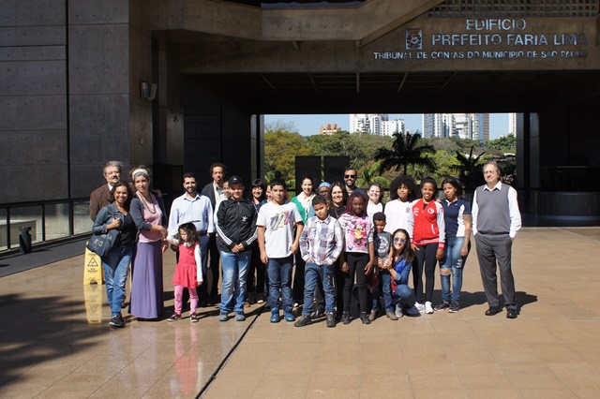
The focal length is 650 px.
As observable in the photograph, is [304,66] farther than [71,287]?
Yes

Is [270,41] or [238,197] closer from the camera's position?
[238,197]

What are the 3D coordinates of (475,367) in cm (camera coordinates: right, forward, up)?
(149, 548, -142)

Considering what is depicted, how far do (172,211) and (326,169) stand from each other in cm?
1323

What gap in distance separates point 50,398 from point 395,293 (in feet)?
13.2

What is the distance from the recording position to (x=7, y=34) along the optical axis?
16.1 m

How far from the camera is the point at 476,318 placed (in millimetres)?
7332

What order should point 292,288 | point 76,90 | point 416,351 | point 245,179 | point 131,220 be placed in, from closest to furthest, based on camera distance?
point 416,351 → point 131,220 → point 292,288 → point 76,90 → point 245,179

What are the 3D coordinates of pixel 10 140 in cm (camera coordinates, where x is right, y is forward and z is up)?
(-725, 1623, 149)

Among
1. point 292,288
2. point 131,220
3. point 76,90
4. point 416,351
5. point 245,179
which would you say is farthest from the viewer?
point 245,179

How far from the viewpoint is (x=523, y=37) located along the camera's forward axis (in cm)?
1894

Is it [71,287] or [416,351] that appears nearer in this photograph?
[416,351]

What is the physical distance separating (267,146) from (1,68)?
60869 mm

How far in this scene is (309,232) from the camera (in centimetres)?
710

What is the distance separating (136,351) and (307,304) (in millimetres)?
1981

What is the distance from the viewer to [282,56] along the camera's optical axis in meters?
19.6

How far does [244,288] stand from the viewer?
7.42 metres

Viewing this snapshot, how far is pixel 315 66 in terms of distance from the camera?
19.6 m

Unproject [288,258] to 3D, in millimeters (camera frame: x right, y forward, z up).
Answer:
(-132, 7273, -668)

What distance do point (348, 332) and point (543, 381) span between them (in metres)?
2.20

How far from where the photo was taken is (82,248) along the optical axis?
1374cm

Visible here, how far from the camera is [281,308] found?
7973mm

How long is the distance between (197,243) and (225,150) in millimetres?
21721
